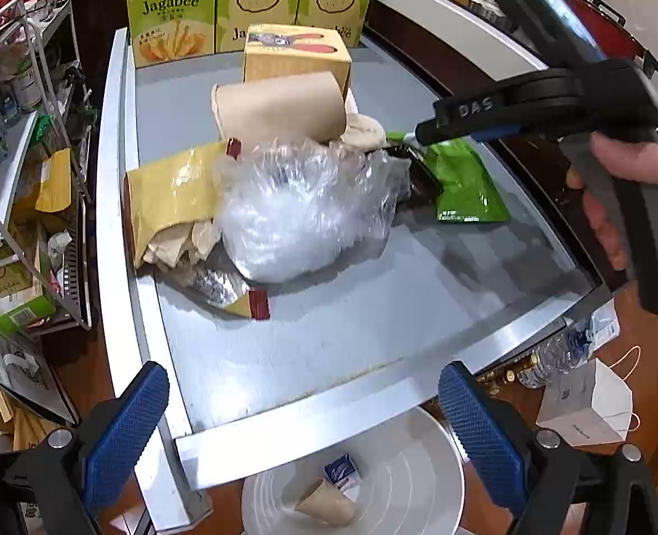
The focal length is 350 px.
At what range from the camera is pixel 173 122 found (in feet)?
0.896

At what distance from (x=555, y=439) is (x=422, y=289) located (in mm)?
163

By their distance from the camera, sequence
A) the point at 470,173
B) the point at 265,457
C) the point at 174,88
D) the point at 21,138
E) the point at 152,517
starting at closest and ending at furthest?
the point at 152,517, the point at 265,457, the point at 470,173, the point at 174,88, the point at 21,138

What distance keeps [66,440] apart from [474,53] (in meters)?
0.419

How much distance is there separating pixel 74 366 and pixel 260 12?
94.4 cm

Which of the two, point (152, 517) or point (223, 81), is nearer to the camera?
point (152, 517)

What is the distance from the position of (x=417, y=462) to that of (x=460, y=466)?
0.273ft

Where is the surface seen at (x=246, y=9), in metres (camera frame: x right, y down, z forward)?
(-0.091, -0.310, 0.322)

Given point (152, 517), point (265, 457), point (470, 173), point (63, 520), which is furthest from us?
point (470, 173)

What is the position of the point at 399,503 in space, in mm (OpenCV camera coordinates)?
(118, 365, 441)

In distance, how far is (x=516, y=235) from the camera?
0.910ft

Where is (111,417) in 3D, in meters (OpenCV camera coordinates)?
(-0.055, 0.039, 0.070)

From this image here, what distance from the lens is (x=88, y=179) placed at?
1.040 m

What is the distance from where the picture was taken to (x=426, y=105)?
369 mm

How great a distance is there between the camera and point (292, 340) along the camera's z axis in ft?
0.624

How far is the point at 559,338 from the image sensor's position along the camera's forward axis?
0.858 m

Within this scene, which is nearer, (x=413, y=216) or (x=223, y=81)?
(x=413, y=216)

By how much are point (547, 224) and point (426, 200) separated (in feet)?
0.503

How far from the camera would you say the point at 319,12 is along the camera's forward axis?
361 mm

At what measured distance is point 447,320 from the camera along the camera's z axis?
0.217m

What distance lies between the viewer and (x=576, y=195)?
0.839 feet

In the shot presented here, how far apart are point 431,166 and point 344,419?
0.192 meters

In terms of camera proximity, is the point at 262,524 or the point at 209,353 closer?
the point at 209,353
